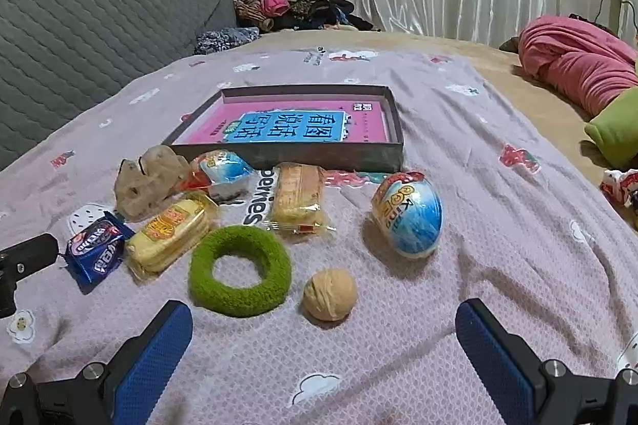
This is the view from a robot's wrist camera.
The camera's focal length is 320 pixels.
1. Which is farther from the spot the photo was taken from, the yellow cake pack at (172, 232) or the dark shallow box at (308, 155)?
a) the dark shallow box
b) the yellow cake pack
a)
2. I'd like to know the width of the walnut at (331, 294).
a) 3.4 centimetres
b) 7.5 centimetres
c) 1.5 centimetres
a)
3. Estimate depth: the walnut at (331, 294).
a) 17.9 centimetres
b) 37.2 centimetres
a)
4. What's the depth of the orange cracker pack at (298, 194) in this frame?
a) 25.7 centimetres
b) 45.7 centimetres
a)
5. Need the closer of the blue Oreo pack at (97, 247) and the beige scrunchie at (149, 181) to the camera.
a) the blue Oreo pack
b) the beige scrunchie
a)
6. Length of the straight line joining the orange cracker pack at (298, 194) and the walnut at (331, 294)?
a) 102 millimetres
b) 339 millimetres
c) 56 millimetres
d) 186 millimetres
a)
